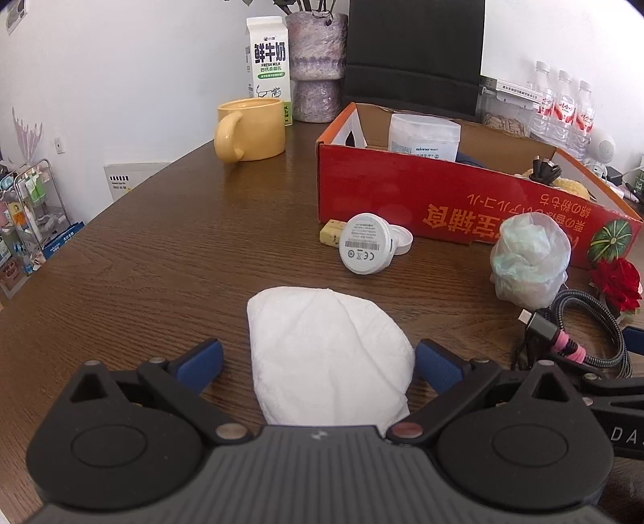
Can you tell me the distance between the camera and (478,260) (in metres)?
0.22

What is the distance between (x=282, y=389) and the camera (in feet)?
0.41

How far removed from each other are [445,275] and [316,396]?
5.38 inches

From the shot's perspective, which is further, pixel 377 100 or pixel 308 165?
pixel 377 100

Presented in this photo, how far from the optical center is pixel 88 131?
2.771 ft

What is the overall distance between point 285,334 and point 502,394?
102 mm

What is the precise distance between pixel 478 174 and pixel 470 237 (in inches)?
2.27

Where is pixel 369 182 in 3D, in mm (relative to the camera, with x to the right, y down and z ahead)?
(37, -66, 220)

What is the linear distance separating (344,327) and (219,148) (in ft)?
0.93

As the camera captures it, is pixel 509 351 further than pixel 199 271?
No

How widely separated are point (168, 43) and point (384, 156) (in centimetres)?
83.7

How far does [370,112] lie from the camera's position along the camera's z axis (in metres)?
0.38

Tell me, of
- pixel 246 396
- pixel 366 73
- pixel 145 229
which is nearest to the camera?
pixel 246 396

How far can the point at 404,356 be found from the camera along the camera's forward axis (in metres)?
0.14

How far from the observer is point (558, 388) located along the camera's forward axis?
0.07 metres

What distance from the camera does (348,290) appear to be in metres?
0.20

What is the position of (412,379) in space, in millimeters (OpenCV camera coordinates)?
(46, 56, 140)

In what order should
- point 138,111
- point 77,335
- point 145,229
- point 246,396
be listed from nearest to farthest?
point 246,396 → point 77,335 → point 145,229 → point 138,111

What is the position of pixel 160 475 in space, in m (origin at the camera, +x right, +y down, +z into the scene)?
(-0.030, 0.039, 0.041)

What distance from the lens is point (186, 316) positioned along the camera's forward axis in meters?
0.18

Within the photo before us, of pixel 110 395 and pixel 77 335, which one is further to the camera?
pixel 77 335

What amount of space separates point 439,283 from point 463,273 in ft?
0.09

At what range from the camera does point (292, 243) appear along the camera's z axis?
0.24 m
